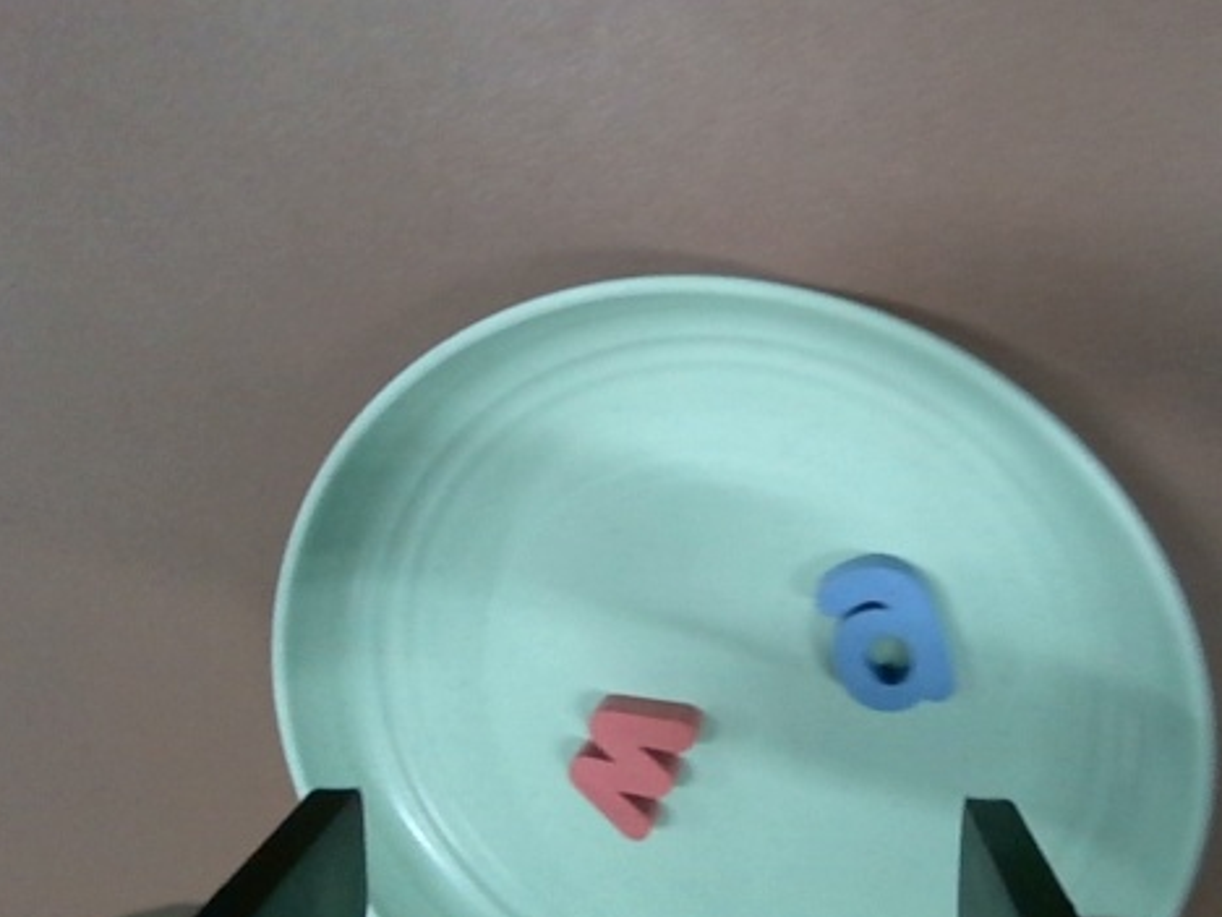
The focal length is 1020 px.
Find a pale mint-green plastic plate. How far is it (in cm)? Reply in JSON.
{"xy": [601, 495], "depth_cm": 22.7}
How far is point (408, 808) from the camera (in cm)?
25.3
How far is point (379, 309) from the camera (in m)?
0.230
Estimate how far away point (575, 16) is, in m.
0.204
